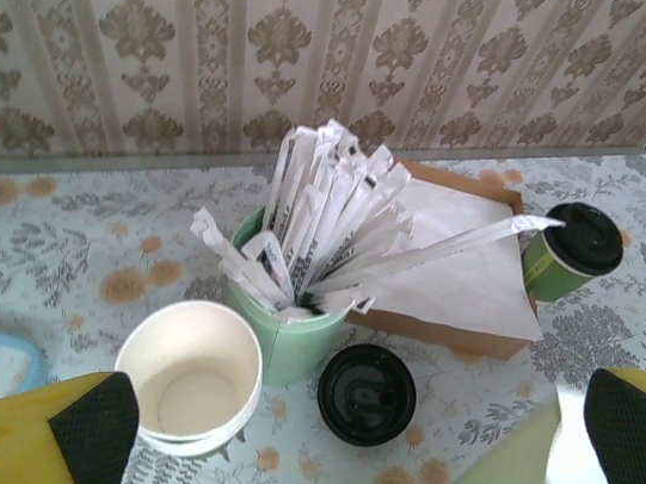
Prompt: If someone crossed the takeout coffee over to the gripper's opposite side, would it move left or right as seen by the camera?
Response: left

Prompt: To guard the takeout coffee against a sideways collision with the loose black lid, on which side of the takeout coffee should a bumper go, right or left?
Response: left

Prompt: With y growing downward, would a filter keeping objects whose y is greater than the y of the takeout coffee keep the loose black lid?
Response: yes

